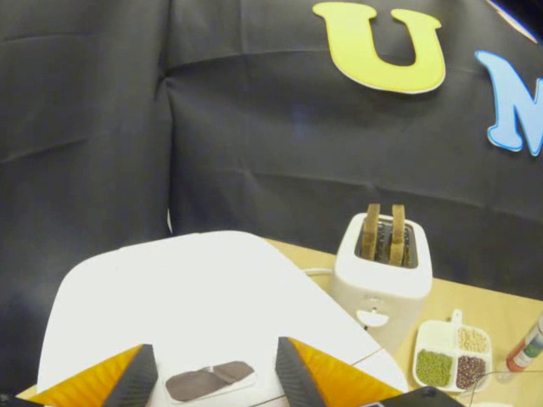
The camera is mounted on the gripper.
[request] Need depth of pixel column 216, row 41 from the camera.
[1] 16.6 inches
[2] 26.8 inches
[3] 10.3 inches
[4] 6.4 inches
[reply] 2
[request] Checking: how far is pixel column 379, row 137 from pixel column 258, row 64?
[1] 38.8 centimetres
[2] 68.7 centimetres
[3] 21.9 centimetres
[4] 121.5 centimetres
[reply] 1
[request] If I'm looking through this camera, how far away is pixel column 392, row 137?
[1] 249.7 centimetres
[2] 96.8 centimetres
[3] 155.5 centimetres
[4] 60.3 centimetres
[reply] 4
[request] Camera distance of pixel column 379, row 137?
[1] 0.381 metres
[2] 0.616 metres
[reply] 2
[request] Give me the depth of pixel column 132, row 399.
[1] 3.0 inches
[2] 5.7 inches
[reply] 1
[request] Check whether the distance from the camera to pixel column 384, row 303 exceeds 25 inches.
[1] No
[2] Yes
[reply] 1
